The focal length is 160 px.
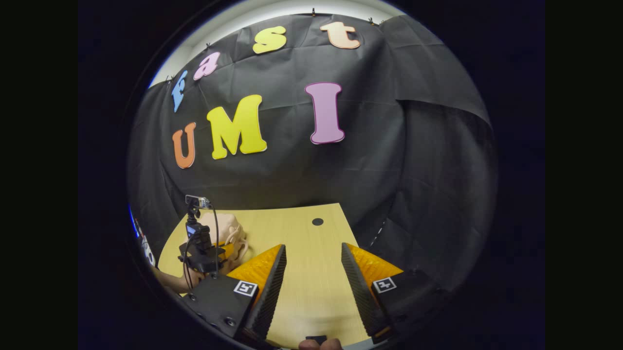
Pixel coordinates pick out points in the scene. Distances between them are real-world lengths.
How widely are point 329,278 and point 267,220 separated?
0.476m

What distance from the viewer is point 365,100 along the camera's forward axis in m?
0.655

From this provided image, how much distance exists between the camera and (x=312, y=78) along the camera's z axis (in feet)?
1.837

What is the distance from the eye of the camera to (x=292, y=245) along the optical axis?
647 mm

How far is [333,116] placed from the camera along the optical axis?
2.148ft

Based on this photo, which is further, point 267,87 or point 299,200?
point 299,200

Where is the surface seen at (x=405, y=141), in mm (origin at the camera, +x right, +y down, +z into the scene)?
(574, -328, 782)

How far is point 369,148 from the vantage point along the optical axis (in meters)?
0.787

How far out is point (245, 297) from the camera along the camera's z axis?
61 millimetres

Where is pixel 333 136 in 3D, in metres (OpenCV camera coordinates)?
(0.119, -0.284, 0.702)

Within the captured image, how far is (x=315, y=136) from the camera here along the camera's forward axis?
69.6 centimetres

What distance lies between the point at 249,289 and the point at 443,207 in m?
0.925

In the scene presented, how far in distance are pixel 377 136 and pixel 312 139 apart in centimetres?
36.2

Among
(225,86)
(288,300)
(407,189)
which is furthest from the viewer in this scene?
(407,189)

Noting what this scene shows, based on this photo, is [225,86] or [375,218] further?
[375,218]

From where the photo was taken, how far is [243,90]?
57.8cm

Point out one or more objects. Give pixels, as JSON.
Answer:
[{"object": "small mount", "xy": [197, 201]}, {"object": "suitcase", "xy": [225, 227]}]

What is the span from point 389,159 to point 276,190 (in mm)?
665
